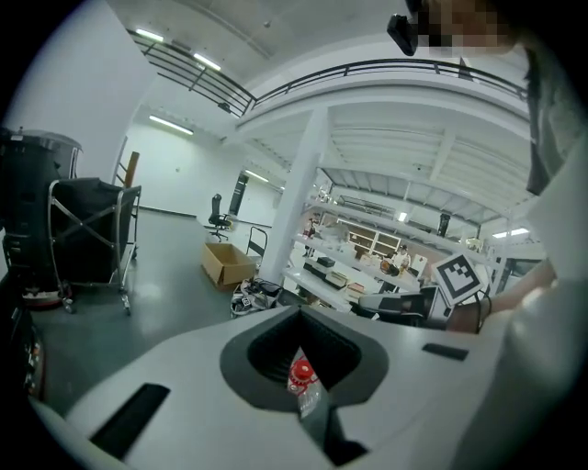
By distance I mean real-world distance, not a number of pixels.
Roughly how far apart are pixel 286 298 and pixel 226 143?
4.488m

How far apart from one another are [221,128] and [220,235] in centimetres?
291.9

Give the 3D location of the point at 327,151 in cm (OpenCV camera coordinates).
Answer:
(59.1, -172.0, 247.5)

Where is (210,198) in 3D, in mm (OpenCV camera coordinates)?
(-2868, -1268, 4057)

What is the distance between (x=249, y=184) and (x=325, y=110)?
4.916 metres

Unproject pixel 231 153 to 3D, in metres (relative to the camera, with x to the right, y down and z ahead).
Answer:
(-2.232, -2.833, 4.034)

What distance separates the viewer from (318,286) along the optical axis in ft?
4.654

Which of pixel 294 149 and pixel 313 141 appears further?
pixel 294 149

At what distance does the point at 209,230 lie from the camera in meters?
3.732

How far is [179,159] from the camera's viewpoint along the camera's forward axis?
2918 millimetres

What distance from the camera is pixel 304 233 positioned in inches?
61.39

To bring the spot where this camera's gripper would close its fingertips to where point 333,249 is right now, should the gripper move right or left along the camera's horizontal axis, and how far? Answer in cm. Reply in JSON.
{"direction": "right", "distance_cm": 34.6}

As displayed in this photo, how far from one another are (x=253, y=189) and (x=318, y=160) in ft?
16.088

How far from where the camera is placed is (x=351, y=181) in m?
1.592

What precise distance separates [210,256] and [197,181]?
3624 millimetres

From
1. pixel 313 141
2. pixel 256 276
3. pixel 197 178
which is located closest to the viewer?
pixel 313 141

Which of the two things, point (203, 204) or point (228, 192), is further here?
point (228, 192)

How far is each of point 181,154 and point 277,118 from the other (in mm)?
3167

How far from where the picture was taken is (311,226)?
62.16 inches

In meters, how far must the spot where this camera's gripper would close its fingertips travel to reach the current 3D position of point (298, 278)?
1.432

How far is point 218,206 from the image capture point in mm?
3483

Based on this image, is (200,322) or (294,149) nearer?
(200,322)

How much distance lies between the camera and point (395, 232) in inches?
53.50

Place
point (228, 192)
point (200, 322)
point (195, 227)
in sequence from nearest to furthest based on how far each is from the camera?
point (200, 322) < point (195, 227) < point (228, 192)

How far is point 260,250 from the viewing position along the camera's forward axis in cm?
244.0

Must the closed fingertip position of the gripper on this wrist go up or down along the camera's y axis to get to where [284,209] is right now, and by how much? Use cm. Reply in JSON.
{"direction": "up", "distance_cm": 35.8}

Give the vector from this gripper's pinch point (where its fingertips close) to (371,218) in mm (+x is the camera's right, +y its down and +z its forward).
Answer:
(616, -215, 979)
